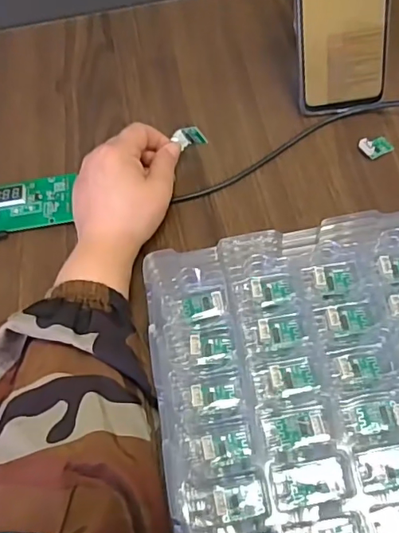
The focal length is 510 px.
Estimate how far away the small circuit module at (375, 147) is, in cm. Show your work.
Opposite edges: (358, 149), (393, 149)
Real size ≈ 3.0 cm
Size in pixels = 393 − 358 = 35 px
Distance = focal length × real size ÷ size in pixels = 510 × 3.0 ÷ 35 = 43.7 cm
